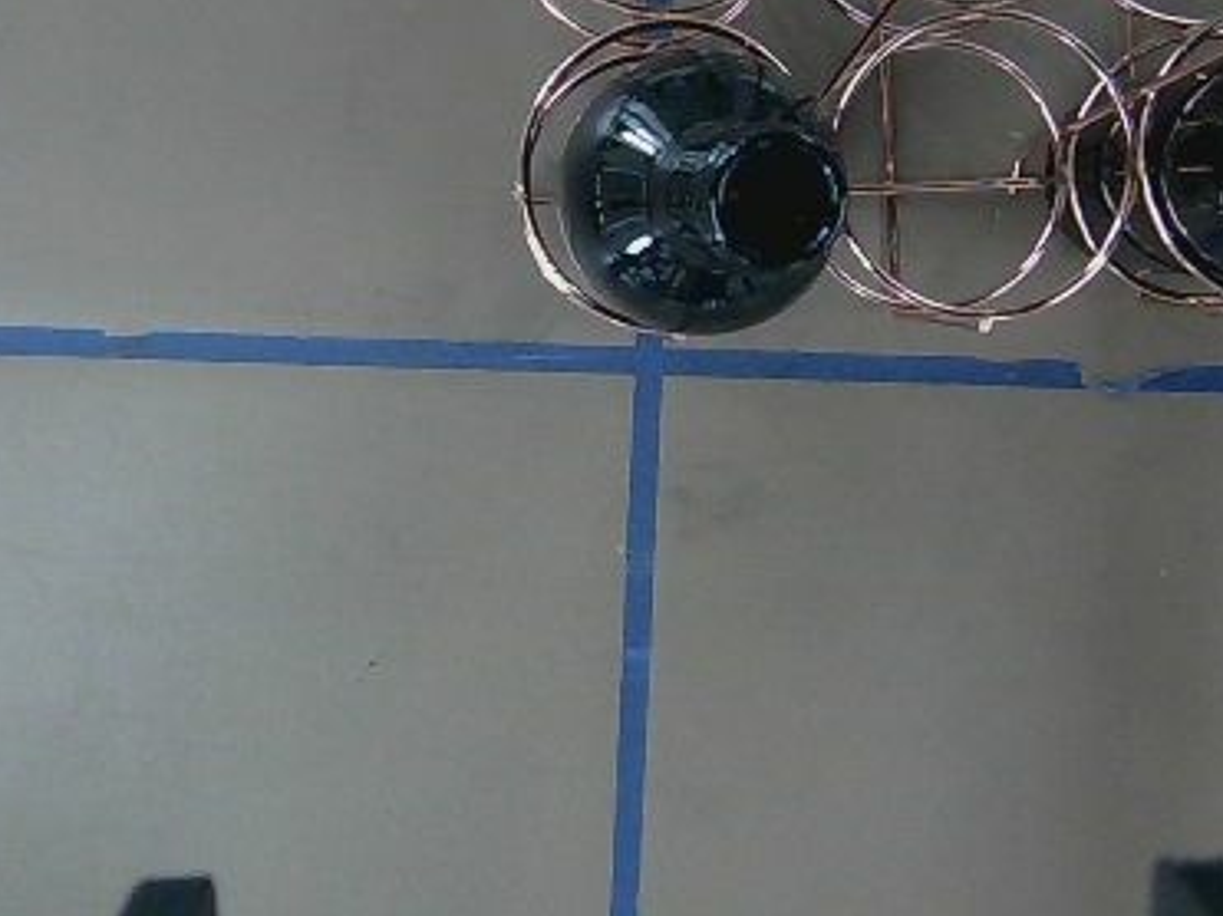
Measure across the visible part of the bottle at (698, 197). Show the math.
Real size ≈ 7.1 cm
Opposite edges: (598, 97), (796, 295)
Apparent size = √((796 − 598)² + (295 − 97)²) = 280 px
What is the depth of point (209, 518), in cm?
53.2
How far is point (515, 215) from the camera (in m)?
0.53
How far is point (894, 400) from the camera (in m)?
0.54
